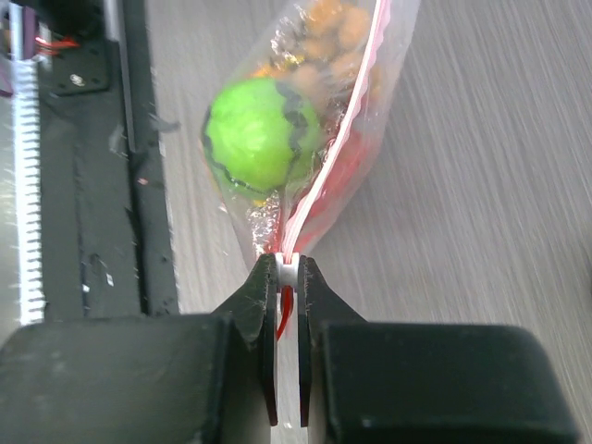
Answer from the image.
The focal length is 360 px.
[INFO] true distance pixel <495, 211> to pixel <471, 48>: 213 mm
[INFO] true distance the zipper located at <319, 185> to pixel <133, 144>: 361 mm
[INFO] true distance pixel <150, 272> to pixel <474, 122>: 424 mm
